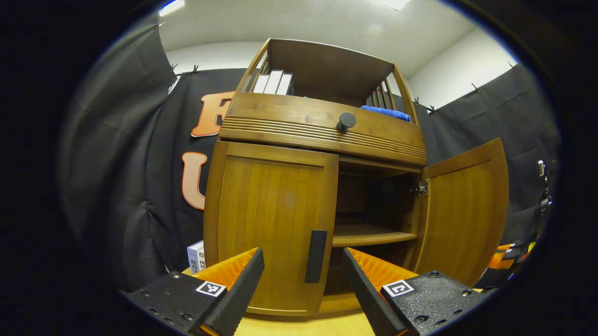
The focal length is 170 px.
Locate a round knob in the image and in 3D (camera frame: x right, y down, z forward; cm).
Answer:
[345,121], at (10.4, -11.9, 34.9)

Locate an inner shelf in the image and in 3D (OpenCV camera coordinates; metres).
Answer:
[371, 236], at (0.206, 0.221, 0.407)

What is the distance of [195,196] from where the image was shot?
2.397 feet

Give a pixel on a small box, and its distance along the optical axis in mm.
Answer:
(196, 255), 385 mm

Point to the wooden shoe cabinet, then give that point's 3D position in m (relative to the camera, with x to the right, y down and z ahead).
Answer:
(317, 130), at (0.042, -0.101, 0.378)

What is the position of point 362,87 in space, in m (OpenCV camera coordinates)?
(0.338, -0.492, 0.750)

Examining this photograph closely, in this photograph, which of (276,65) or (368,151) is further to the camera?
(276,65)

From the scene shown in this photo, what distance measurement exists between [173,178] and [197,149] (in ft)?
0.809

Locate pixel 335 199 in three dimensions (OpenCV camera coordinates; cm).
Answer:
(8.0, 7.8, 35.0)

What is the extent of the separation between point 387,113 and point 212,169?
0.513 m

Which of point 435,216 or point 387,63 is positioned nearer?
point 435,216

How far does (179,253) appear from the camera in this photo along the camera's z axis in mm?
708

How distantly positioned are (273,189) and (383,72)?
2.543ft

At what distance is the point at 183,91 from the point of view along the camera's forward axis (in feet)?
2.654

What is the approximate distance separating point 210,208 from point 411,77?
8.417ft

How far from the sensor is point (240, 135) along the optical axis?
35.5 centimetres

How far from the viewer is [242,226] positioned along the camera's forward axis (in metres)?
0.318

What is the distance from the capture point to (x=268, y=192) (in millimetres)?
339

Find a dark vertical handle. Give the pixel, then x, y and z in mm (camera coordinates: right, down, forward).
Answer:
(316, 249), at (35, 192, 307)

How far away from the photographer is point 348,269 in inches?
4.63

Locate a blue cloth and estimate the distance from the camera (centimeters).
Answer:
(387, 112), 44.1 centimeters

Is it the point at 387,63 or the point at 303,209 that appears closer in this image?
the point at 303,209

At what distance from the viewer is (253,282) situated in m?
0.104
